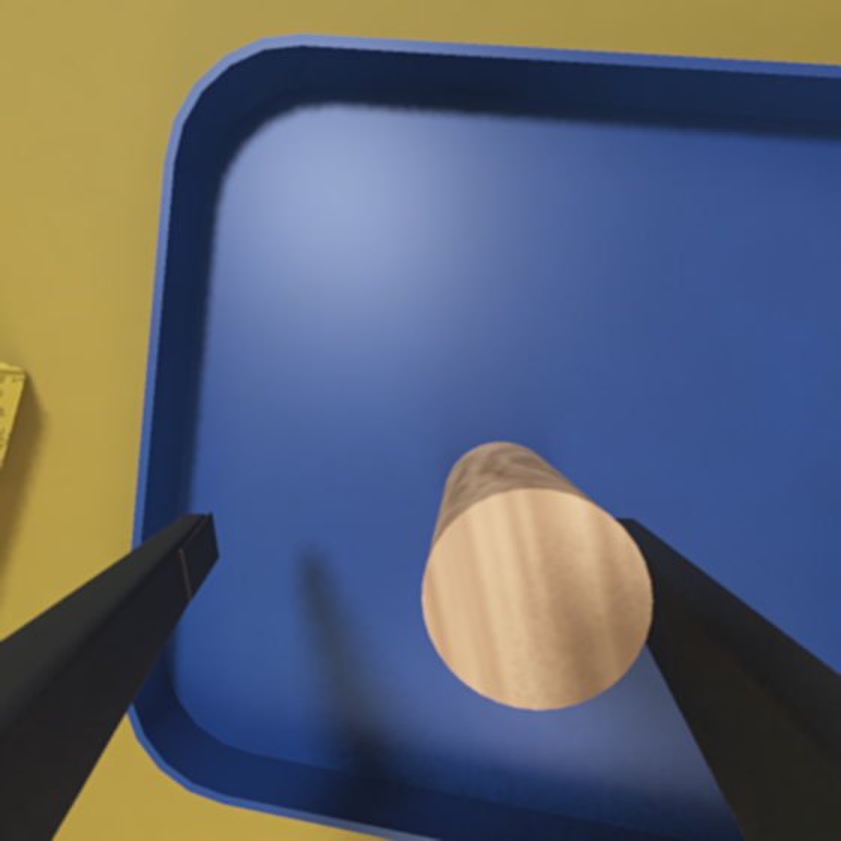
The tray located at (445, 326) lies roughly 6.9 cm from the fingertips.
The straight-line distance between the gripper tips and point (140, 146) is 16.0 cm.
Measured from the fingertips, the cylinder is 4.5 cm away.
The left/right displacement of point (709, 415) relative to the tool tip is 9.1 cm to the right.
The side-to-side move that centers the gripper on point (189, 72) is 7.4 cm to the left.
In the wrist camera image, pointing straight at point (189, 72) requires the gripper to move up.
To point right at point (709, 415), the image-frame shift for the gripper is up.
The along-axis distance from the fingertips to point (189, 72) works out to 8.9 cm.
